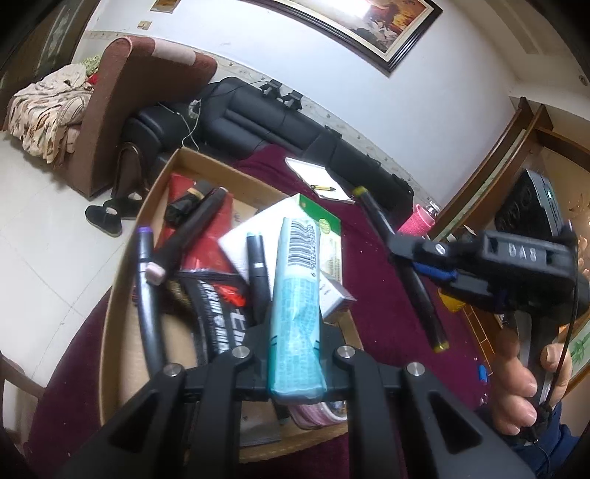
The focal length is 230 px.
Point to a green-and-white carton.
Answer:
(325, 236)

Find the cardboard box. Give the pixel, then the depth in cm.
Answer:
[111, 313], 8.9 cm

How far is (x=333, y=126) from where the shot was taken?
1.556m

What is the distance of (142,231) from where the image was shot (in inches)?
5.33

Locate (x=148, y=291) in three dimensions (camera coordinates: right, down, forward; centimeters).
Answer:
(-8.9, 2.7, 11.7)

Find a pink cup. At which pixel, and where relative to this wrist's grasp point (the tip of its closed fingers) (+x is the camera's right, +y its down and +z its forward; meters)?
[419,219], offset (0.421, -0.130, 0.547)

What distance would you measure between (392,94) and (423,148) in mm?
546

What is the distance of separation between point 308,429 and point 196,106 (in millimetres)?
1586

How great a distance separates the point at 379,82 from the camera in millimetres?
1317

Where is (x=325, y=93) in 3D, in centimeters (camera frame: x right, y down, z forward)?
(23.9, -116.9, 141.6)

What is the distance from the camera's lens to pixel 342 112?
149.5 cm

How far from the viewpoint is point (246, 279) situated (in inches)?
6.69

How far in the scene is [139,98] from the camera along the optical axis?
2.539ft

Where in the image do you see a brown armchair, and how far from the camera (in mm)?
(122,111), 718 mm

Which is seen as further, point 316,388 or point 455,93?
point 455,93

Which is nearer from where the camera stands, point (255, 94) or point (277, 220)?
point (277, 220)

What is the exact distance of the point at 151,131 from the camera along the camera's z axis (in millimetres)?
854

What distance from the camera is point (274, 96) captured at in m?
1.353

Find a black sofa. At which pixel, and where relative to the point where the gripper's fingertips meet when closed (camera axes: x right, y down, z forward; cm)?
(258, 114), offset (-23.2, -90.6, 115.4)

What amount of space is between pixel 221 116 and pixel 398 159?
4.694 ft

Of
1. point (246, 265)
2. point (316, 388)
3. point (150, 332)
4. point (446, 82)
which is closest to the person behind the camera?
point (316, 388)

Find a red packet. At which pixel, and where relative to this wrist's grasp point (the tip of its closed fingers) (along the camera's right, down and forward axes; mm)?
(207,236), offset (-74, -45, 54)

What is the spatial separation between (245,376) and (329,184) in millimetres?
649
